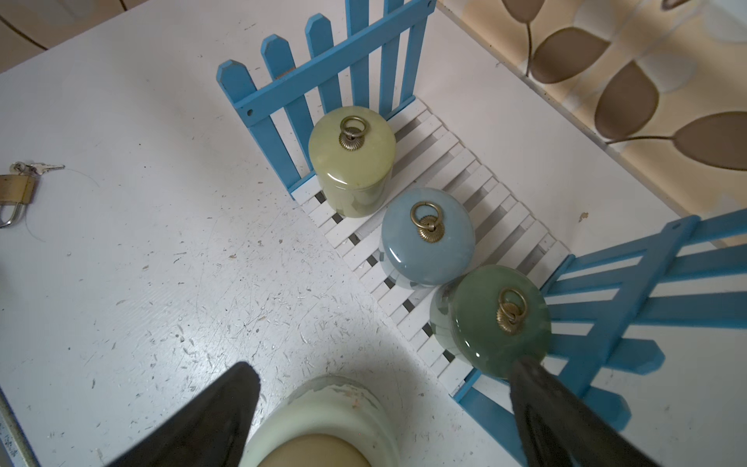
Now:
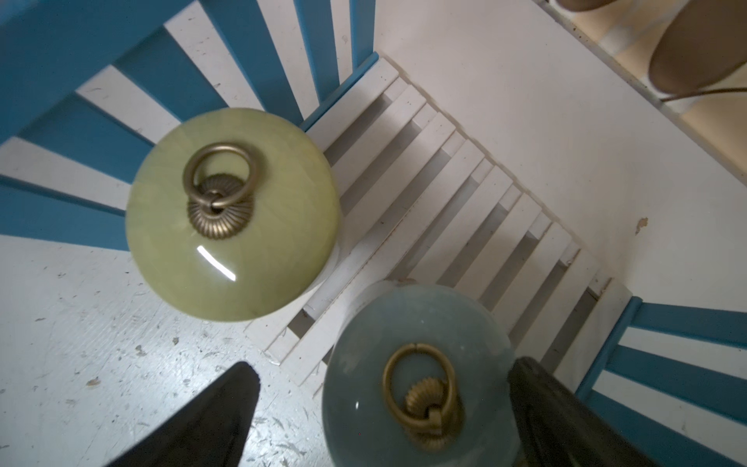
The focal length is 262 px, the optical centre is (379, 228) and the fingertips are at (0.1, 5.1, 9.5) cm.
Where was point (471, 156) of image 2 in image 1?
[467, 157]
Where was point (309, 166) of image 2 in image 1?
[386, 132]
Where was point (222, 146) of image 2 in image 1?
[354, 117]
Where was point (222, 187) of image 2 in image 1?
[353, 131]
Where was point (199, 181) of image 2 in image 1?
[345, 127]
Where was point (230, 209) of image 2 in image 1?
[357, 139]
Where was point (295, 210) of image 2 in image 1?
[379, 146]
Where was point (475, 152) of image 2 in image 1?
[470, 156]
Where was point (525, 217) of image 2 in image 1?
[499, 196]
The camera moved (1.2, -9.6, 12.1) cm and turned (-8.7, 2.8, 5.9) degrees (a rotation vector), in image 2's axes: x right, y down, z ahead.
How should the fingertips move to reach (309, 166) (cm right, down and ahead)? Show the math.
In image 1: (386, 132)
Lens distortion: small, but non-square pixels can throw off triangulation
Estimated depth ~ 10.1 cm
Right of the camera ~ -2.7 cm
Down from the camera ~ -2.2 cm
Offset = (right, down, depth) - fingertips = (-2.7, -2.2, 10.1) - (0.1, 5.1, 9.5) = (-2.8, -7.3, 0.6) cm
If I closed now, would that point be between the fingertips? no
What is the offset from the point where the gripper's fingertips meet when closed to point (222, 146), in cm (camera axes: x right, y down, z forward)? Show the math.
In image 1: (354, 117)
Lens distortion: small
Without the rotation = (354, 117) rotated by (8.7, -2.8, -5.9) degrees = (324, 70)
Disparity in x = 324 - 222 = 102 px
Pixels from centre = 324 - 379 = -55 px
Depth = (focal length * move right - pixels from centre * move ahead) / disparity = (262 * 1.2 - (-55) * 12.1) / 102 = (314.4 - (-665.5)) / 102 = 979.9 / 102 = 9.6 cm
Right of the camera ~ -5.8 cm
Down from the camera ~ -2.8 cm
Offset = (right, down, depth) - fingertips = (-5.8, -2.8, 9.6) - (0.1, 5.1, 9.5) = (-5.9, -7.9, 0.1) cm
If I closed now, would that point be between the fingertips? no
